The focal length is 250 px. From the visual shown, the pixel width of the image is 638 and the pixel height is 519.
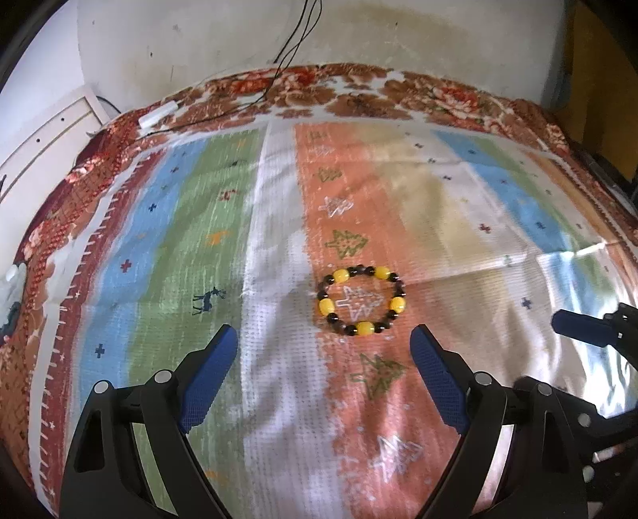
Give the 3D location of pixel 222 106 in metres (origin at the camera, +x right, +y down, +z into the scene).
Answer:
(-0.285, -0.442, 0.546)

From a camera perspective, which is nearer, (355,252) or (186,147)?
(355,252)

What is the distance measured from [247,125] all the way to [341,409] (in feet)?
1.807

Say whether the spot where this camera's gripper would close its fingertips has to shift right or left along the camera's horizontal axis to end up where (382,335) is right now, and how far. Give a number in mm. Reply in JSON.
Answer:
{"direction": "right", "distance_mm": 50}

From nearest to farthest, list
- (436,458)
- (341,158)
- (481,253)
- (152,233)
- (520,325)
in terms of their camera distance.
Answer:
(436,458), (520,325), (481,253), (152,233), (341,158)

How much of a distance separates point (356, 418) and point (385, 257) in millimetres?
157

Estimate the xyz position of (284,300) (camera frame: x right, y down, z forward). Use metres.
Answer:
(-0.035, 0.032, 0.214)

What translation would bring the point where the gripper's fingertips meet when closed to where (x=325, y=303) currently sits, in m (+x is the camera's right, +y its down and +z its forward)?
(0.002, -0.001, 0.076)

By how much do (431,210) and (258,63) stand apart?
2.553ft

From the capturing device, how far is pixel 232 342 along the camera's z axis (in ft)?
0.353

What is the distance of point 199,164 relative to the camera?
369 millimetres

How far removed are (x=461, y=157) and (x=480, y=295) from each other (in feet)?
1.066

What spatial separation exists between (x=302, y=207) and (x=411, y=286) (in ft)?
0.520

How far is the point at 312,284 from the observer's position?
0.225 meters

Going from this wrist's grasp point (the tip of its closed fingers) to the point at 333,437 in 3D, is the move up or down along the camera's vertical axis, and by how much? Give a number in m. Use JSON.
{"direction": "down", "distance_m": 0.088}

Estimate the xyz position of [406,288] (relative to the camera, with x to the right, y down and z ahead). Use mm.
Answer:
(78, 24, 222)

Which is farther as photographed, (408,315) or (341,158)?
(341,158)

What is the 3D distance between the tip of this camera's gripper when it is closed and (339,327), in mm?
68

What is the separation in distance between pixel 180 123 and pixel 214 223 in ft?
1.625

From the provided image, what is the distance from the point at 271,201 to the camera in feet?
0.980

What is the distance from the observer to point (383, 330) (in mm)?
197

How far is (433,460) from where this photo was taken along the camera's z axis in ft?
0.409

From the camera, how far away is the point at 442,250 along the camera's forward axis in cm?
24.8

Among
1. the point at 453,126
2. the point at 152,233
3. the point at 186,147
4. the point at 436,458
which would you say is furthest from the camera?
the point at 453,126

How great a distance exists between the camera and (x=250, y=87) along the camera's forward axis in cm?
60.2

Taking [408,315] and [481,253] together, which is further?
[481,253]

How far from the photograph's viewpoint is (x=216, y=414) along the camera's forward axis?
14.7cm
